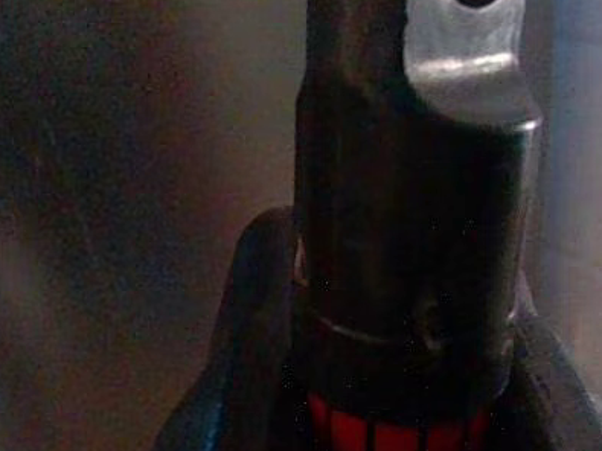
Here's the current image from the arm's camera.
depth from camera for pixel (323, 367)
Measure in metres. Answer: 0.060
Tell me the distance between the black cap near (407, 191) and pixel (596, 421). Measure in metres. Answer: 0.029
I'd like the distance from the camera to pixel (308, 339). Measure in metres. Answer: 0.061
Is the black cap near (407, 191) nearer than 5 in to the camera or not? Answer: Yes.
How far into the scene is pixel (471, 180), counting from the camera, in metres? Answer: 0.053
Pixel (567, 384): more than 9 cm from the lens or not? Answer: No.
